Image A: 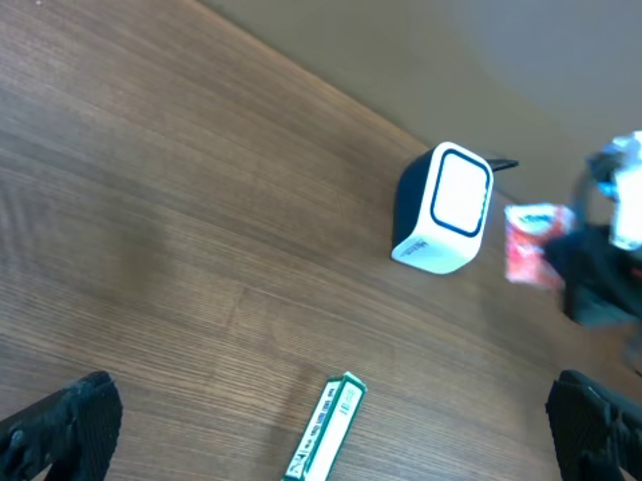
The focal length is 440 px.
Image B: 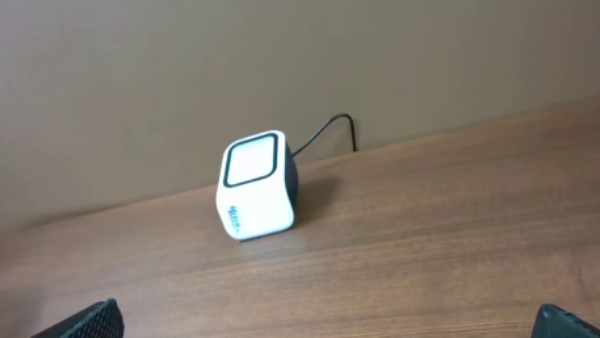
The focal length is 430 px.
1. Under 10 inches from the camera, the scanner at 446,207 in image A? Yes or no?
No.
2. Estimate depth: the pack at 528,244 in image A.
15.5 inches.
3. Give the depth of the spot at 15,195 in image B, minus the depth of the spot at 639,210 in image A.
21.8 inches.
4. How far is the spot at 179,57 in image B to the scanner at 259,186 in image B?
10.2 inches.
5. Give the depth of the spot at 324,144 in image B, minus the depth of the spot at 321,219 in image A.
7.4 inches.
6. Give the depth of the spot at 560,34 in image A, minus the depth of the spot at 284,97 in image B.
-7.9 inches.
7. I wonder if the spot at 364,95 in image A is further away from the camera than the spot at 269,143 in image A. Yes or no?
Yes.
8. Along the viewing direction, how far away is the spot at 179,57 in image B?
24.7 inches.
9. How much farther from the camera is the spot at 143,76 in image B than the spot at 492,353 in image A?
5.8 inches.
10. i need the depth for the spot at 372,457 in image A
15.4 inches.
